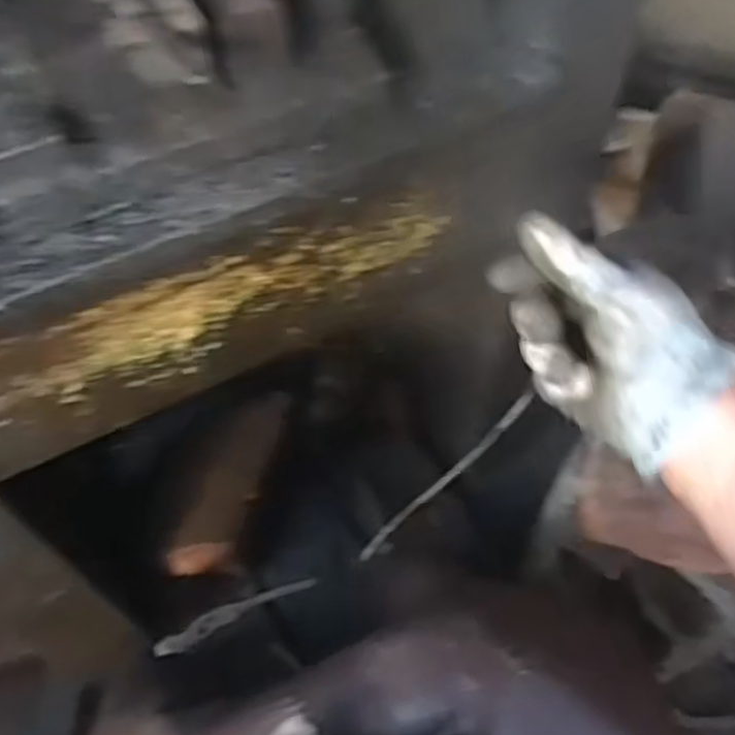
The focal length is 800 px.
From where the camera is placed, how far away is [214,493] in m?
0.937

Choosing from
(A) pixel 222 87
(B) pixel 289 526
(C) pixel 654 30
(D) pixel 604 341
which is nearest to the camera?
(D) pixel 604 341

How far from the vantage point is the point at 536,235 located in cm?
38.1

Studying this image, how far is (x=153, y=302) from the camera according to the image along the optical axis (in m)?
0.482

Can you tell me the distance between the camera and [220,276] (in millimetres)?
491

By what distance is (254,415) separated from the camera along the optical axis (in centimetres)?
100.6

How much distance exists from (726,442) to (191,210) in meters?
0.284

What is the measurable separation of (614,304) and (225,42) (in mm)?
234

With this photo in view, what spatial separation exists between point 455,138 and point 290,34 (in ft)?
0.416

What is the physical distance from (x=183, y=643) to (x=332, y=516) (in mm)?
207

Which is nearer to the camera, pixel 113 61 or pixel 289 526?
pixel 113 61

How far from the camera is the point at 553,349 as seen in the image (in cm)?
37.2

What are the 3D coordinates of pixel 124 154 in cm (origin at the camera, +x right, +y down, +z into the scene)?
(-11.8, -10.5, 40.3)

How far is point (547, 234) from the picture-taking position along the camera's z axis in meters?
0.380

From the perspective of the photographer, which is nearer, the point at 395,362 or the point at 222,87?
the point at 222,87

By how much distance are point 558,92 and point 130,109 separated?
9.87 inches

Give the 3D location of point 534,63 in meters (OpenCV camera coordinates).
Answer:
(0.099, -0.182, 0.466)

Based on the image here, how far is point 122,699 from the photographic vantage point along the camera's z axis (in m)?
0.838

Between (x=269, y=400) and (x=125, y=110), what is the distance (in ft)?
2.131

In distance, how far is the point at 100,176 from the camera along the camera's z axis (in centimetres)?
39.8

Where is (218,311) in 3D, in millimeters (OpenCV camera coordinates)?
(-93, -36, 518)

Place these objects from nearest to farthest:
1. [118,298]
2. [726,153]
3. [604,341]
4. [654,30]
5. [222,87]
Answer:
[604,341], [222,87], [118,298], [726,153], [654,30]
